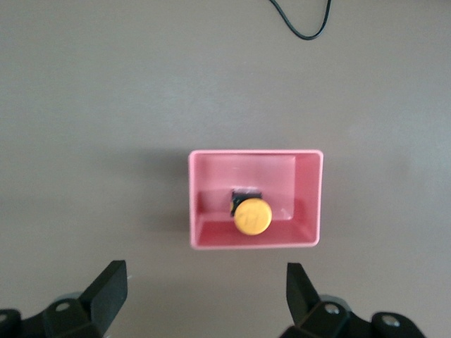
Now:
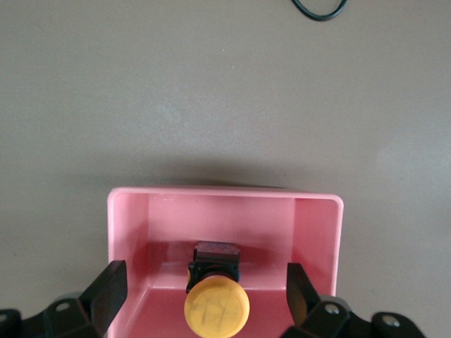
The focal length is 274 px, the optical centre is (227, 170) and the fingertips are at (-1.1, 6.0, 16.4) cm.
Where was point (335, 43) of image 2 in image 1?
[318, 54]
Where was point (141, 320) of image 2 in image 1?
[203, 234]
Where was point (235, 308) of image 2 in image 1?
[263, 214]
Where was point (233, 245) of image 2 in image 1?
[256, 189]
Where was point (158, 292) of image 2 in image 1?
[210, 222]
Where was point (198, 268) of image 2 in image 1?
[237, 200]
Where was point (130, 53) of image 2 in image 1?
[184, 66]
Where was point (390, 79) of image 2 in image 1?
[355, 77]
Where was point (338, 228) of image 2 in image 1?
[320, 173]
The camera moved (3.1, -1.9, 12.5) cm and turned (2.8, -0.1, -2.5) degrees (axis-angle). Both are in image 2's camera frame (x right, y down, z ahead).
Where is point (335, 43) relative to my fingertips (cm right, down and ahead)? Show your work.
Match in image 1: (318, 54)
Lens distortion: small
Without the rotation = (318, 54) rotated by (-2.8, 0.1, 2.5) degrees = (321, 73)
Parallax in y = 73 − 43 = 30 px
Pixels from centre = 73 − 170 = -97 px
Depth = (focal length × move down − pixels from centre × move ahead) ÷ parallax = (274 × (-1.9) − (-97) × 12.5) ÷ 30 = (-520.6 − (-1212.5)) ÷ 30 = 691.9 ÷ 30 = 23.1 cm
Right of the camera ≈ 9.2 cm
Down from the camera ≈ -10.8 cm
From the fingertips = (right, down, depth) − fingertips = (9.2, -10.8, 23.1) − (-1.1, 6.0, 16.4) = (10.3, -16.8, 6.7) cm
Between the fingers? no
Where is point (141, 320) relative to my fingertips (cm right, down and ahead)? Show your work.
Match in image 1: (203, 234)
Lens distortion: small
Without the rotation = (203, 234) rotated by (-2.8, 0.1, 2.5) degrees = (200, 247)
Parallax in y = 247 − 320 = -73 px
Pixels from centre = 247 − 170 = 77 px
Depth = (focal length × move down − pixels from centre × move ahead) ÷ parallax = (274 × (-1.9) − 77 × 12.5) ÷ (-73) = (-520.6 − 962.5) ÷ (-73) = -1483.1 ÷ (-73) = 20.3 cm
Right of the camera ≈ -6.5 cm
Down from the camera ≈ 11.3 cm
From the fingertips = (right, down, depth) − fingertips = (-6.5, 11.3, 20.3) − (-1.1, 6.0, 16.4) = (-5.4, 5.3, 3.9) cm
Between the fingers? no
